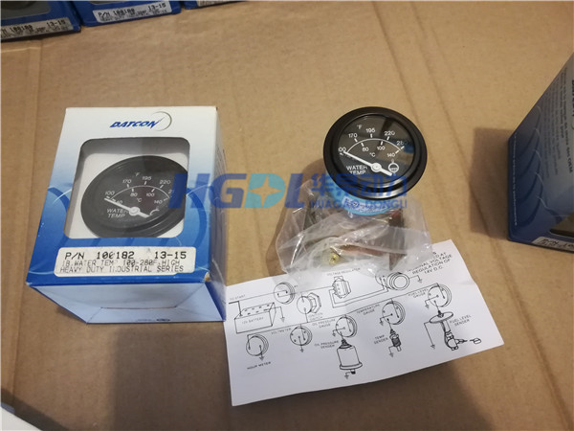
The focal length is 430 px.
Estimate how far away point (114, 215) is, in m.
0.214
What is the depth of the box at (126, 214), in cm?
25.2
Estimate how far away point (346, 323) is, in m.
0.258
